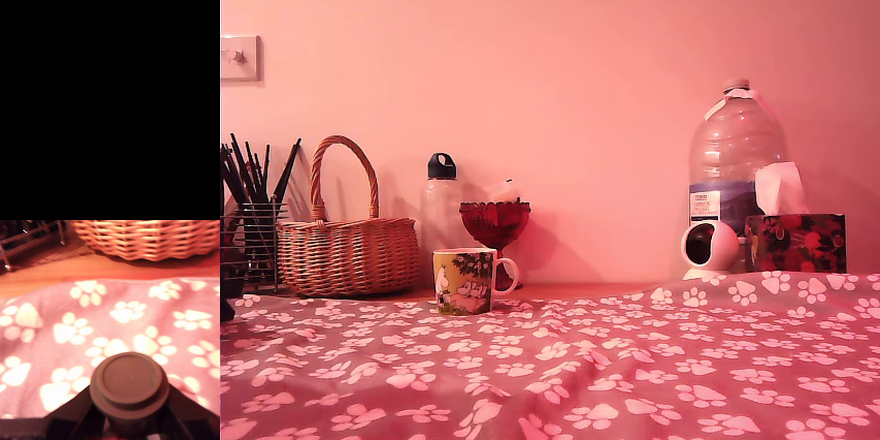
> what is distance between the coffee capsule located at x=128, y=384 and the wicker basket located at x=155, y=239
0.181 meters
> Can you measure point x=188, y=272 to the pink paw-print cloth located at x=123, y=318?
0.115 meters
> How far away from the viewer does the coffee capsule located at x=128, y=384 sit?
0.085 meters
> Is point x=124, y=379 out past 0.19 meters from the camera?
No
